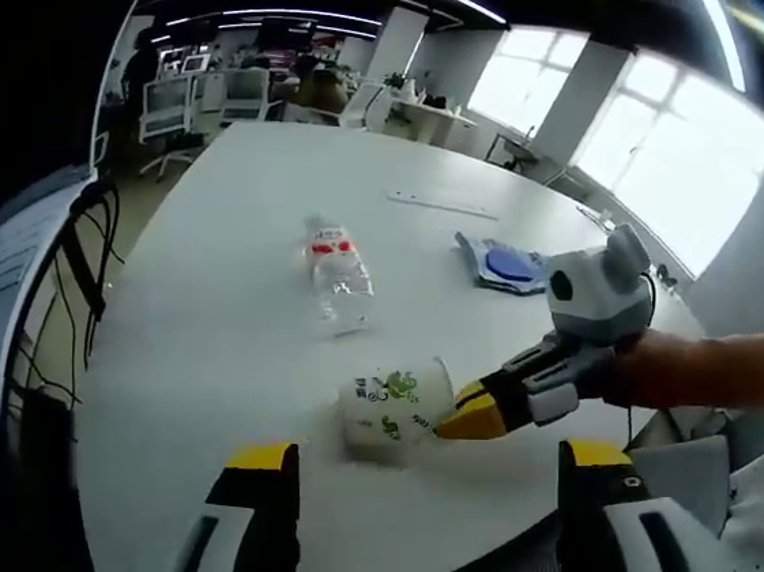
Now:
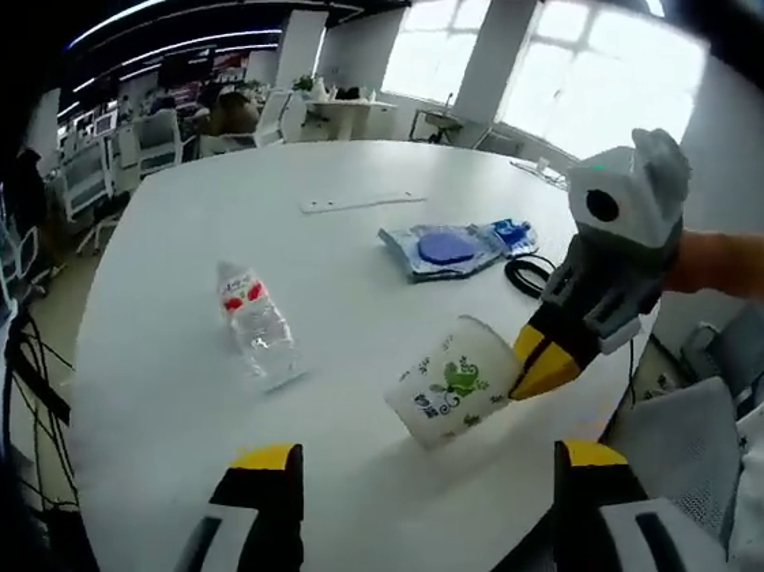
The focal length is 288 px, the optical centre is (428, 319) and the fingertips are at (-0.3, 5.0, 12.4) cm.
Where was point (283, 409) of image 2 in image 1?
[345, 354]
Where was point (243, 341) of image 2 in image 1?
[322, 284]
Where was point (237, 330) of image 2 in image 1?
[318, 274]
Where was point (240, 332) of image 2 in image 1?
[320, 277]
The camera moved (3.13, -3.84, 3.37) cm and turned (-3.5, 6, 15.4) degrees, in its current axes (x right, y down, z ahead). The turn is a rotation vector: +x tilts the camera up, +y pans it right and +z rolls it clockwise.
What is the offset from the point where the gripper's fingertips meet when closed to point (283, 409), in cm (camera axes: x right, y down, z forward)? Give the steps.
In image 1: (345, 354)
Lens distortion: too large to triangulate
Depth ≈ 22.9 cm
Right of the camera ≈ -13.2 cm
Down from the camera ≈ 8.2 cm
Offset = (right, down, depth) − fingertips = (-13.2, 8.2, 22.9) − (-0.3, 5.0, 12.4) = (-12.9, 3.2, 10.5) cm
Between the fingers? no
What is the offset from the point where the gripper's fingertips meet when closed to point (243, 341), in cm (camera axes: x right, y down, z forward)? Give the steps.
In image 1: (322, 284)
Lens distortion: too large to triangulate
Depth ≈ 22.9 cm
Right of the camera ≈ -17.4 cm
Down from the camera ≈ 2.1 cm
Offset = (right, down, depth) − fingertips = (-17.4, 2.1, 22.9) − (-0.3, 5.0, 12.4) = (-17.1, -2.9, 10.5) cm
Between the fingers? no
